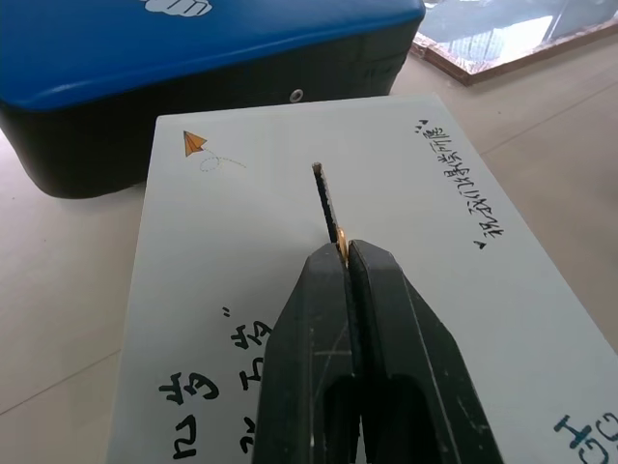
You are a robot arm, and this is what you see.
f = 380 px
Prompt: Does the spot at (208,396) lie farther from the camera than the spot at (372,152)? (Y/N)
Response: N

Prompt: Does the spot at (136,302) lie farther from the camera than the spot at (380,46)? (Y/N)
Response: N

Prompt: Does the spot at (244,208) lie farther from the camera than the spot at (562,120)? (Y/N)
Response: N

Prompt: The spot at (495,207) — depth?
Response: 13.7 centimetres

Prompt: What distance is there between the spot at (495,207) and the spot at (372,152)?
Response: 5.0 centimetres

